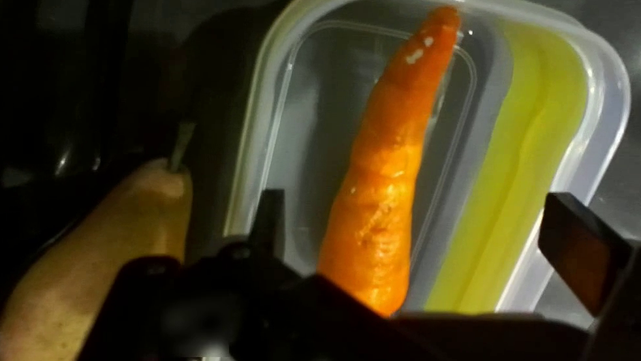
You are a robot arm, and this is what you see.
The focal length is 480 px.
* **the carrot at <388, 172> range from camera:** 17.9 centimetres
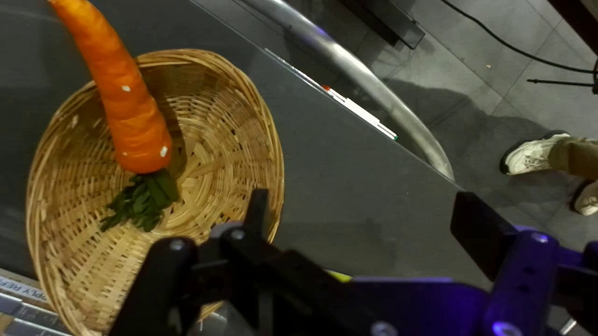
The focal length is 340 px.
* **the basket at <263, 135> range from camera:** 25.7 centimetres
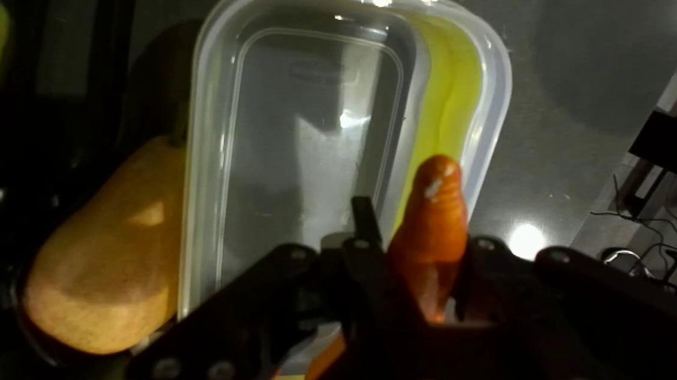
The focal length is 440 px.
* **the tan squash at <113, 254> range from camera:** 17.3 centimetres
